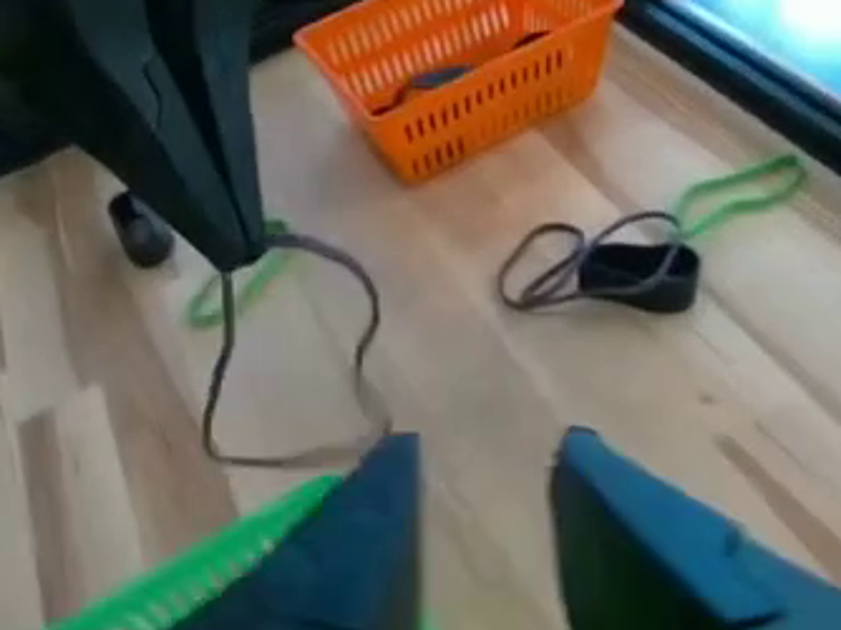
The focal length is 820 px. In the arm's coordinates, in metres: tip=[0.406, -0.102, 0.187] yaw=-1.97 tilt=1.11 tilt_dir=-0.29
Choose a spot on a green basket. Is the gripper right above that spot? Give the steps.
Green basket: pixel (182, 580)
Going straight down, the gripper lands: below the image
Error right in the image ≈ -0.120 m
Error up in the image ≈ 0.059 m
Image right, in the arm's axes = (cos(yaw), sin(yaw)) = (cos(-1.97), sin(-1.97)) = (-0.389, -0.921)
Image up, in the arm's axes = (-sin(yaw), cos(yaw)) = (0.921, -0.389)
Move = error right · image right + error up · image up = -0.120 · (-0.389, -0.921) + 0.059 · (0.921, -0.389) = (0.101, 0.088) m
Goal = tip + move = (0.406, -0.102) + (0.101, 0.088) = (0.507, -0.014) m
Distance to move = √(0.101² + 0.088²) = 0.134 m
Lined up (within 0.02 m)? 0.134 ≥ 0.02, so no
